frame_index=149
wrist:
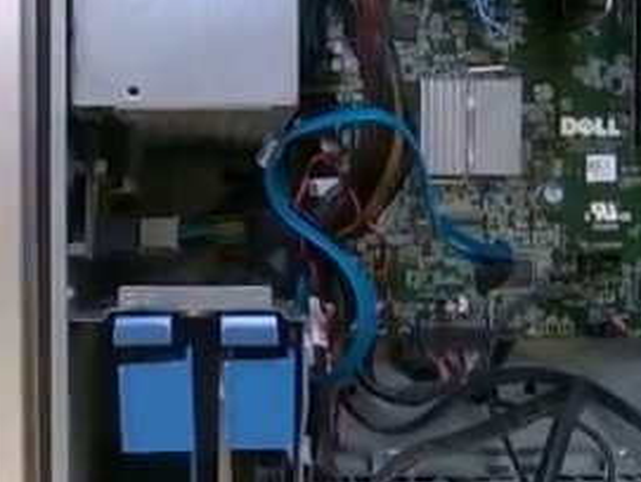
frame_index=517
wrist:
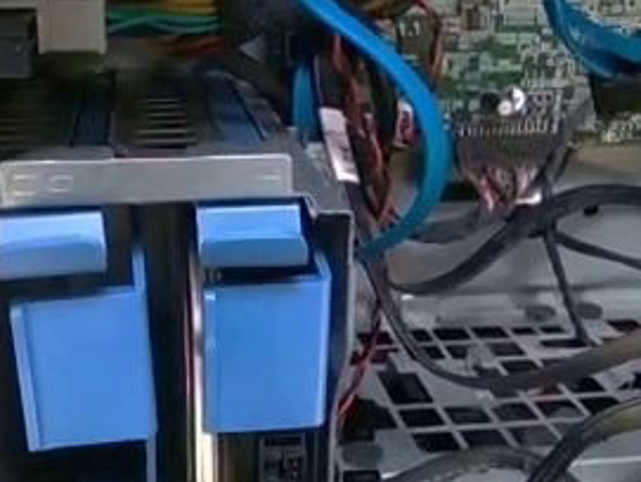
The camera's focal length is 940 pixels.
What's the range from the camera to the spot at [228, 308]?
5.9 in

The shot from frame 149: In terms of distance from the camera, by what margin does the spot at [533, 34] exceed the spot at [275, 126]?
4.6 in

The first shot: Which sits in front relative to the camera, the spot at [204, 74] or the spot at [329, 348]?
the spot at [204, 74]

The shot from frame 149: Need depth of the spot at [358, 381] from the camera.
16.3 in

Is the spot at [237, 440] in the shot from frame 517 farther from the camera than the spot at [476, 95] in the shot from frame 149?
no

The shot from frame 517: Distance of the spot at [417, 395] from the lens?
10.7 in

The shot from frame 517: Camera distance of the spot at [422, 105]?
7.1 in

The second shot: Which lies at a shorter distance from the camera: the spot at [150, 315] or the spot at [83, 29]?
the spot at [150, 315]

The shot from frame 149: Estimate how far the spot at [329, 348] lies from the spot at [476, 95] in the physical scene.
5.4 in

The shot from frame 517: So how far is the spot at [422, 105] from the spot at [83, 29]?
2.7 in

